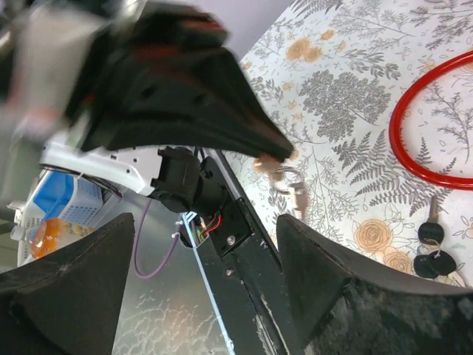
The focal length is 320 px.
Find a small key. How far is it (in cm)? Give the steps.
Pixel: (431, 229)
Opposite edges: (430, 201), (430, 244)
Span in pixels = 244 - 201 = 43 px
True span ≈ 4.8 cm
Distance from the camera = focal length · true span / span in pixels = 320 · 4.8 / 43 = 35.7 cm
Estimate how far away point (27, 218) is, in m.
1.048
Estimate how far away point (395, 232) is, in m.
0.359
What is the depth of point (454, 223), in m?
0.324
